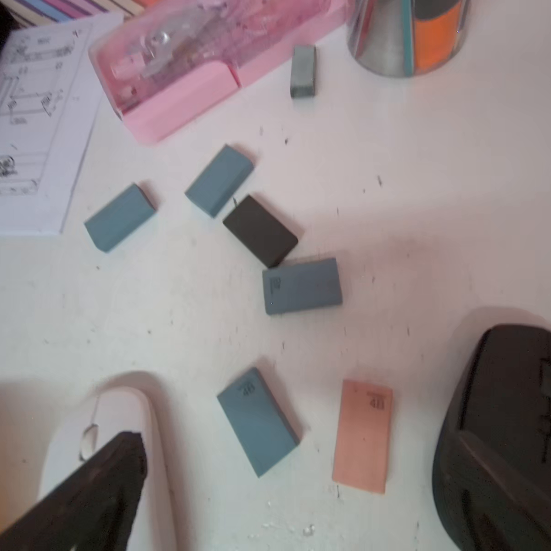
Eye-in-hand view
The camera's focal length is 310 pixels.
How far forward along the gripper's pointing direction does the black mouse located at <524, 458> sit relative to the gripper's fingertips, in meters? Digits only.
0.023

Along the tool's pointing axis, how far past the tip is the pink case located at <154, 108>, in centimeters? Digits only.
20.6

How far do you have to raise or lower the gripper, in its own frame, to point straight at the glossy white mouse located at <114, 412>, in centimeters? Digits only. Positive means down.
6.0

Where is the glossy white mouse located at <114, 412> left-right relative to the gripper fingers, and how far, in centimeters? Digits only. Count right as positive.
-11.3

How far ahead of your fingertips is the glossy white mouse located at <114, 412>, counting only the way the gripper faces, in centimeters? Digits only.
6.5

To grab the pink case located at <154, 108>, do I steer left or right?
left

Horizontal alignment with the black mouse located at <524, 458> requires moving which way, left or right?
right

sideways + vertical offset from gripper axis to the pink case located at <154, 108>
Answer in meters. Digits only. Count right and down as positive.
[-0.120, -0.089]

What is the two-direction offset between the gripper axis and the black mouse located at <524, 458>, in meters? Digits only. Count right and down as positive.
[0.093, 0.036]

